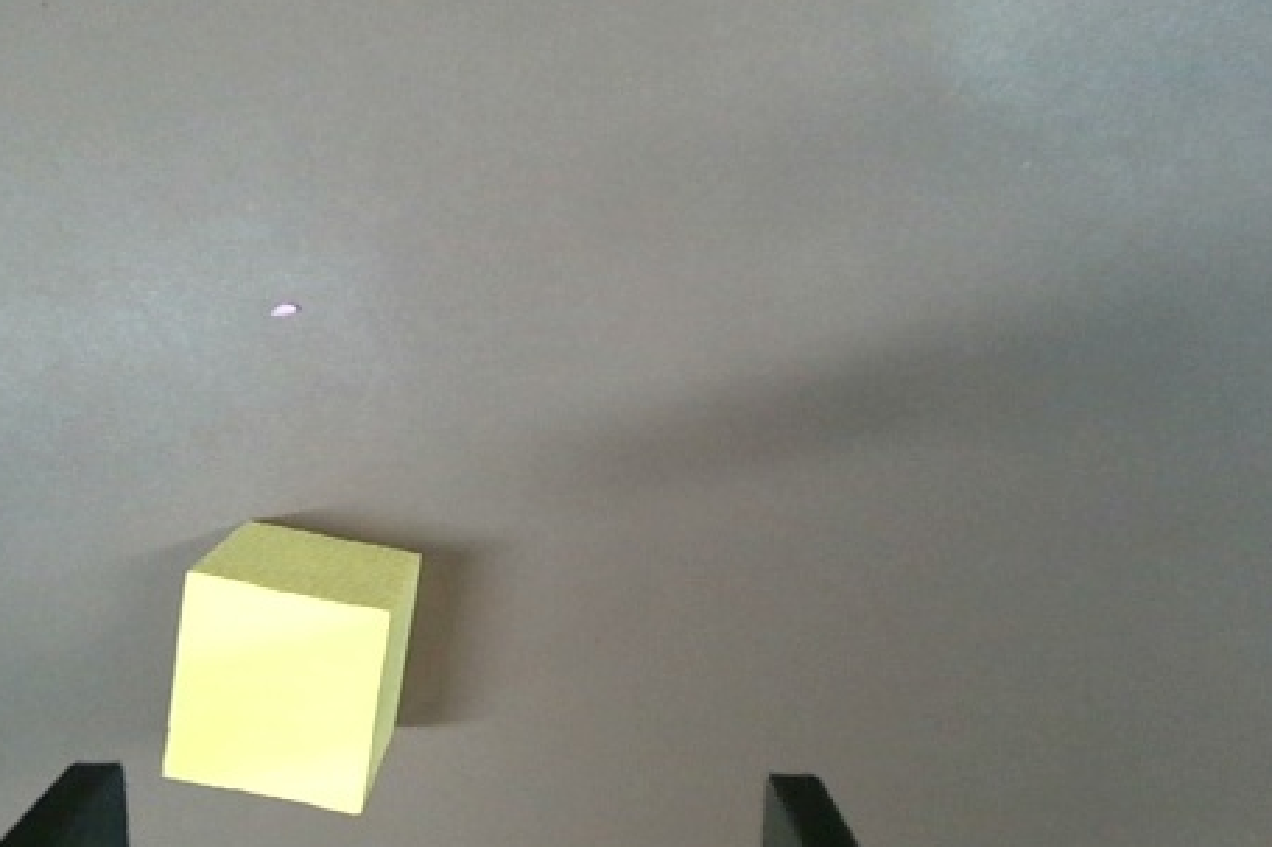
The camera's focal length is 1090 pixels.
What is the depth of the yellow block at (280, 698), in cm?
33.2
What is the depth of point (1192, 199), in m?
0.330
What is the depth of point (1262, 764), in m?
0.359
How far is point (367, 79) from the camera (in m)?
0.337
